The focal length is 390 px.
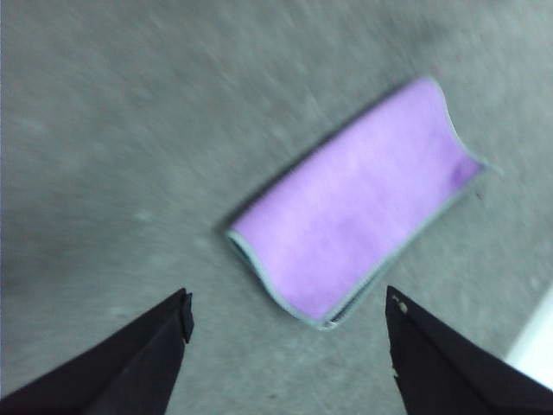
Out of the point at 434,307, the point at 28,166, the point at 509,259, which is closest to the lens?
the point at 28,166

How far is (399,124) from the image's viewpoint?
37.2cm

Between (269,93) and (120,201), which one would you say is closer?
(120,201)

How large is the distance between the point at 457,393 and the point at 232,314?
23.1cm

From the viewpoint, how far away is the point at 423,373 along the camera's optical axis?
98 mm

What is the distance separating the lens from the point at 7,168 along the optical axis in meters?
0.26

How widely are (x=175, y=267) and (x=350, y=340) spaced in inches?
6.09

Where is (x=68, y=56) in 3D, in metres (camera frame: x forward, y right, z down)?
(0.286, -0.159, -0.109)

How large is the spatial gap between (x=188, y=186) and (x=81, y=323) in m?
0.12

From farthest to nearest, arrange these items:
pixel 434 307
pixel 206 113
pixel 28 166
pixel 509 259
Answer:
pixel 509 259, pixel 434 307, pixel 206 113, pixel 28 166

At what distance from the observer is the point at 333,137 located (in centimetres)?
35.5

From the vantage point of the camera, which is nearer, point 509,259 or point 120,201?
point 120,201

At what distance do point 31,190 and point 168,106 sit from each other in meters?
0.11

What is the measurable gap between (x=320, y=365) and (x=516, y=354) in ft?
0.71

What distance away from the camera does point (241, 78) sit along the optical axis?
335mm

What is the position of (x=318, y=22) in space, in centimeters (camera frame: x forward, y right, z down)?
(37.6, 2.9, -17.5)

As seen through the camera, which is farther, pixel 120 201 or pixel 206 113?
pixel 206 113

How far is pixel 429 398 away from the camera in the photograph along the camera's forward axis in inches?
3.74

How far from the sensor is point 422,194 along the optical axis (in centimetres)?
37.2

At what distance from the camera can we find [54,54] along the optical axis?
0.926 ft

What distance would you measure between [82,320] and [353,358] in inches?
8.14

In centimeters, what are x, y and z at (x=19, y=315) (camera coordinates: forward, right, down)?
(24.6, -16.8, 6.8)

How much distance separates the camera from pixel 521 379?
3.10 inches
